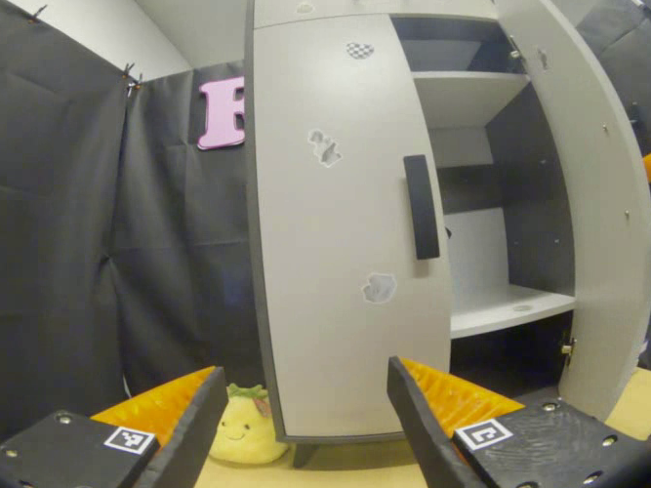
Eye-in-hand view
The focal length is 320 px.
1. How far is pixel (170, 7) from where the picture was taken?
133.6 cm
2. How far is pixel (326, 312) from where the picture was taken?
40.7 cm
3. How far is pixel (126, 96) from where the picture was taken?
95.6 cm
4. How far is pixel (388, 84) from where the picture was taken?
39.4 cm
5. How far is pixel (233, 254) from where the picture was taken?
98.9 cm
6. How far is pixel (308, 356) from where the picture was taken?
41.3 cm
